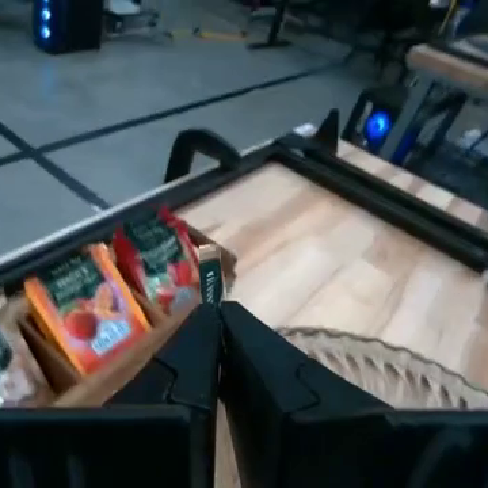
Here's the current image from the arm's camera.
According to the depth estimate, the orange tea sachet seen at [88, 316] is 29.3 cm from the camera.
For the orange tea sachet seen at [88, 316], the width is 6.8 cm.
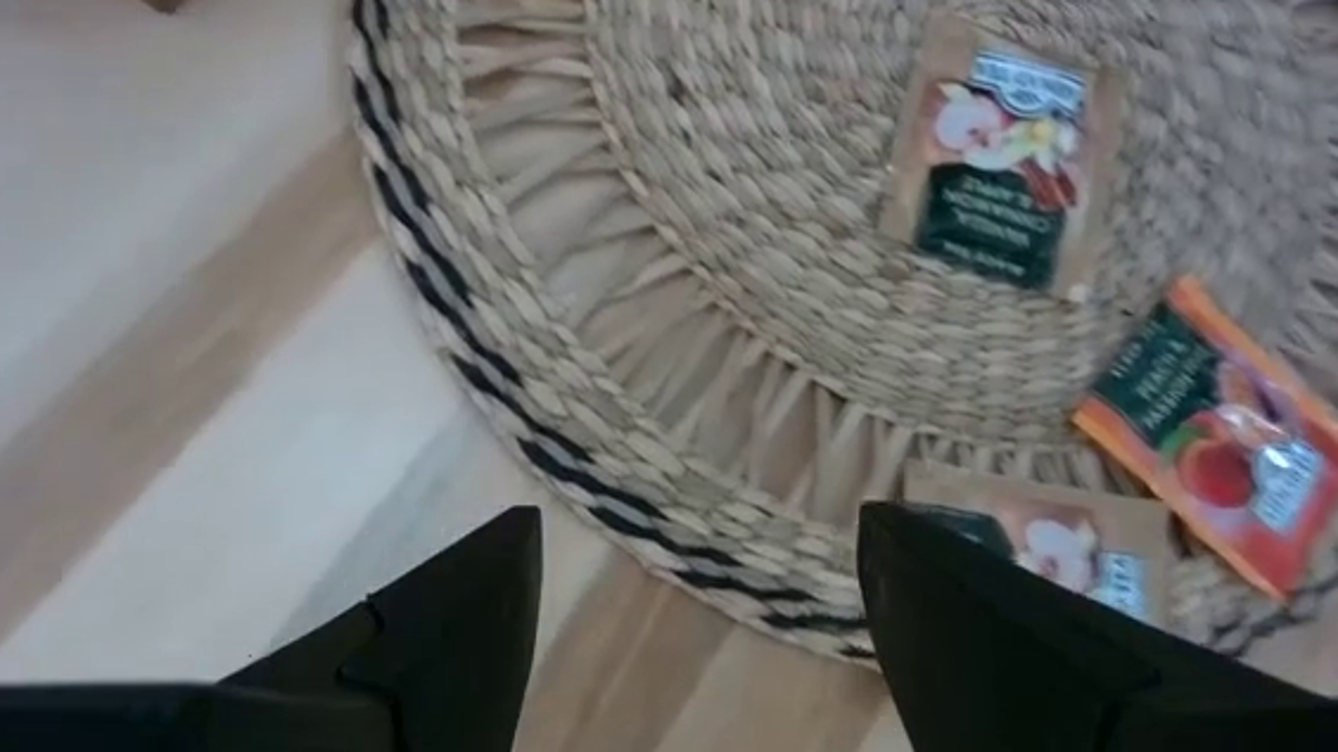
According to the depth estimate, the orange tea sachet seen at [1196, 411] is 21.8 cm from the camera.
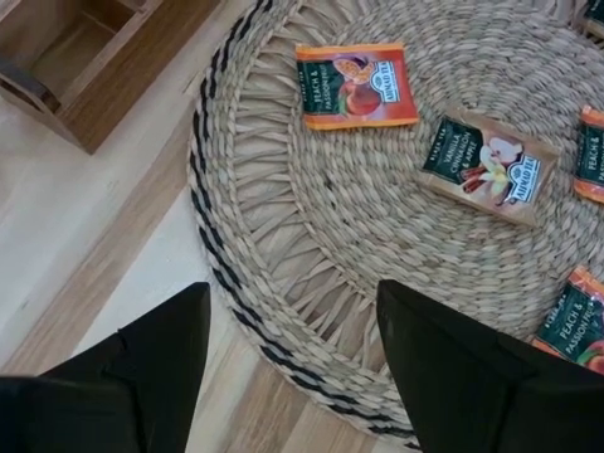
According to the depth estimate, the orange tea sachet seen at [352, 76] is 27.1 cm from the camera.
